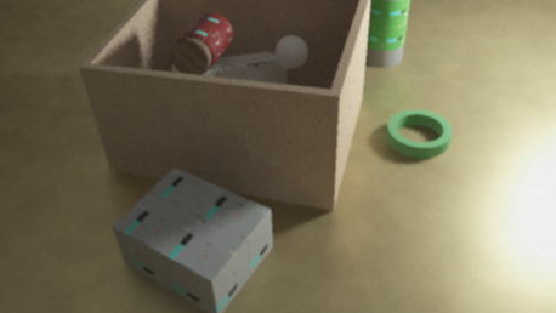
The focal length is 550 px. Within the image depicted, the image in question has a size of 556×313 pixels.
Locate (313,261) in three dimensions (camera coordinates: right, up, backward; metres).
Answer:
(0.049, -0.150, -0.812)

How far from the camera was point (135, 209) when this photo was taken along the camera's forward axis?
2.551 feet

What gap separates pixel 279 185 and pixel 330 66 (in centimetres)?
29.0

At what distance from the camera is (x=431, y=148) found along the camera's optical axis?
0.953m

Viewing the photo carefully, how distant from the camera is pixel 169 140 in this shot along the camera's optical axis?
872mm

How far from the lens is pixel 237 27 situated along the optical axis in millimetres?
1036

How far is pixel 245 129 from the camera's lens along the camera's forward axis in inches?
32.04

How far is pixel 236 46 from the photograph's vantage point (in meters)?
1.067

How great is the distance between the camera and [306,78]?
1078mm

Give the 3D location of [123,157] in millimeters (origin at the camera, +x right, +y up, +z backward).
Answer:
(-269, -2, -931)

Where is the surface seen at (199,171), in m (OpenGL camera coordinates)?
(-0.130, -0.025, -0.903)

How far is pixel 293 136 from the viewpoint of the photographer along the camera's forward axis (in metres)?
0.800

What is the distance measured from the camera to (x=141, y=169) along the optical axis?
939 millimetres
